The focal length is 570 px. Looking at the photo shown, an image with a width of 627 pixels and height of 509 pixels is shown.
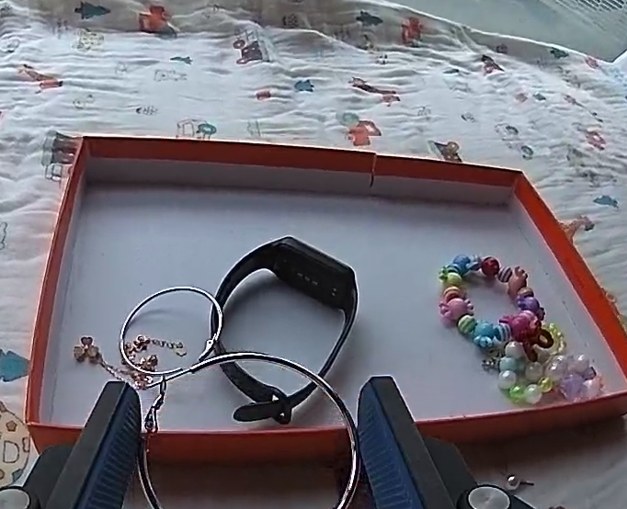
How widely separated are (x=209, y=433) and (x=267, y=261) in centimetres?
11.4

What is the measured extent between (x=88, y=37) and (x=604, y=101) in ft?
1.943

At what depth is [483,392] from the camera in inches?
10.78

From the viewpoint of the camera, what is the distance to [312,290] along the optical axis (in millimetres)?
291

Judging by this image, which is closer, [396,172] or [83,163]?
[83,163]

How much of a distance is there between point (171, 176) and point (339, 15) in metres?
0.307

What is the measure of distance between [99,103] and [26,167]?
0.290ft

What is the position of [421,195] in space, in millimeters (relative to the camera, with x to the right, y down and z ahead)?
(75, -40, 383)

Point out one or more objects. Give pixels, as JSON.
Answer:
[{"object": "smaller silver hoop", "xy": [172, 328]}, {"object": "orange tray", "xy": [570, 239]}]

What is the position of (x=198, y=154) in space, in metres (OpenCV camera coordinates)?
(-0.069, -0.060, 0.333)

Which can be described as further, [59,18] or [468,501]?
[59,18]

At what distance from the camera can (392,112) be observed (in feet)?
1.529

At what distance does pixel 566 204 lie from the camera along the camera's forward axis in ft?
1.418

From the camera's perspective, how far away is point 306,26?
1.726 feet

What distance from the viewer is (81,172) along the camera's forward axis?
0.305 m

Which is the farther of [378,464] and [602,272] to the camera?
[602,272]

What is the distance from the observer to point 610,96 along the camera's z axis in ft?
2.067

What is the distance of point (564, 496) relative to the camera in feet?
0.777
